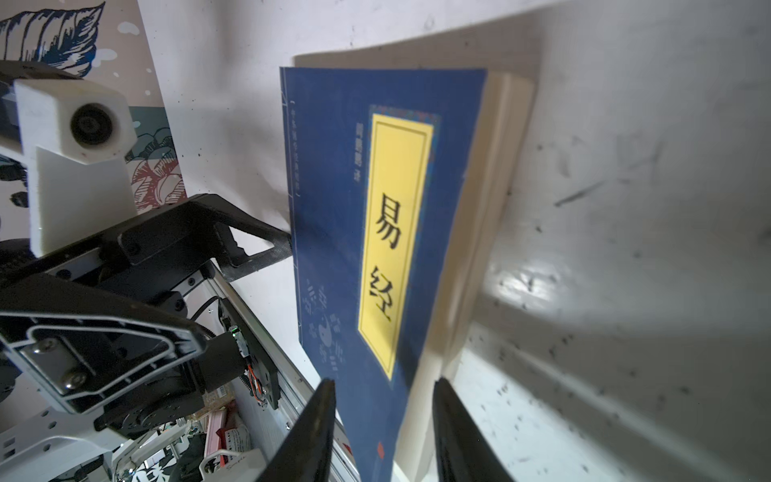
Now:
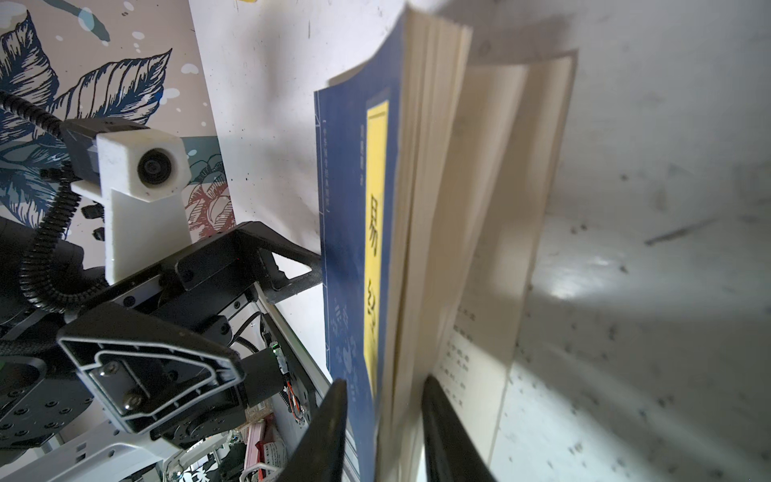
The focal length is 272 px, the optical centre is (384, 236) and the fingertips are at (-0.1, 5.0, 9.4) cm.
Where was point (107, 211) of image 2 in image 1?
[31, 172]
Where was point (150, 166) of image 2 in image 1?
[86, 123]
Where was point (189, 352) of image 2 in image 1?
[143, 325]
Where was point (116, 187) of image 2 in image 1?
[43, 144]
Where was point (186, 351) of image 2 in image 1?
[139, 324]
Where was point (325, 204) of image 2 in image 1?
[295, 188]
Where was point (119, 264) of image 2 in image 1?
[48, 233]
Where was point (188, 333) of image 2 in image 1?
[141, 305]
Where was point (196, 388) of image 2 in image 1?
[151, 362]
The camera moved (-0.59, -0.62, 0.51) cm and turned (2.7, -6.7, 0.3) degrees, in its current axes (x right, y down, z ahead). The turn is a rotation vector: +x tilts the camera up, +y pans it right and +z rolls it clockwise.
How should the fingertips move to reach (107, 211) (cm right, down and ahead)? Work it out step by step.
Same point in image 1: (31, 172)
Lens distortion: small, but non-square pixels can throw off triangulation
Depth ≈ 14.6 cm
Right of the camera = (x − centre x) × depth / focal length = (107 − 384) × 14.6 / 272 = -14.9 cm
Down from the camera = (y − centre y) × depth / focal length = (211 − 236) × 14.6 / 272 = -1.3 cm
From the fingertips = (right, down, depth) − fingertips = (-14.9, -1.3, 14.6) − (-0.1, 5.0, 9.4) = (-14.8, -6.3, 5.2) cm
Between the fingers? no
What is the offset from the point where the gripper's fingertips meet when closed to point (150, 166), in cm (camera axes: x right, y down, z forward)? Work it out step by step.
Same point in image 1: (86, 123)
Lens distortion: small, but non-square pixels can throw off triangulation
Depth ≈ 15.1 cm
Right of the camera ≈ -13.0 cm
Down from the camera ≈ -3.7 cm
From the fingertips = (right, down, depth) − fingertips = (-13.0, -3.7, 15.1) − (-0.1, 5.0, 9.4) = (-12.9, -8.7, 5.7) cm
Between the fingers? no
